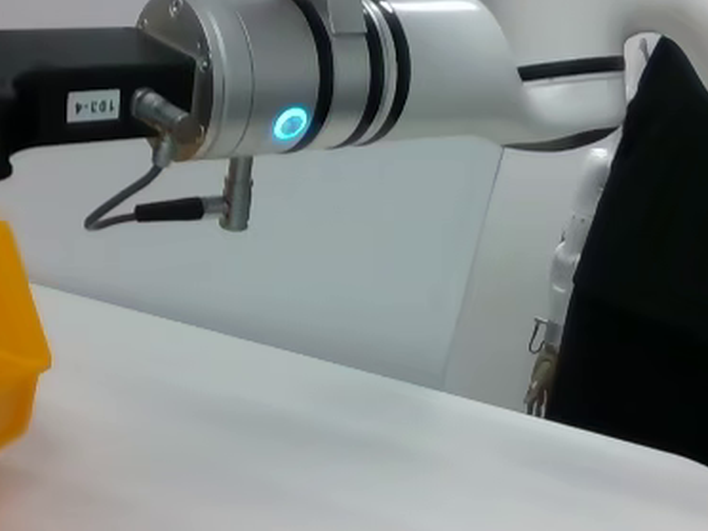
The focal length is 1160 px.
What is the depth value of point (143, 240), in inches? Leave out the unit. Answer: 33.9
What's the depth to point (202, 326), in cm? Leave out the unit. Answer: 87.3
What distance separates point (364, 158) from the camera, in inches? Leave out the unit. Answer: 33.0
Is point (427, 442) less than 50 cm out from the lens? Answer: Nope.
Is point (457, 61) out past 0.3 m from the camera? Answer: Yep.
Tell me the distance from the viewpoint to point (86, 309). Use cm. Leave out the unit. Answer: 82.6
